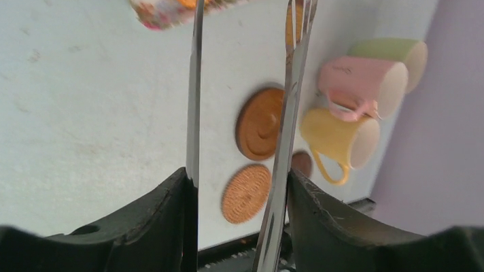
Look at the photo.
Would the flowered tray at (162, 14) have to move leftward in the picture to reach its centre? no
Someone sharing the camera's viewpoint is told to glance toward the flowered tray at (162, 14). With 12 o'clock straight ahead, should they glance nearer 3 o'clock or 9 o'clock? 9 o'clock
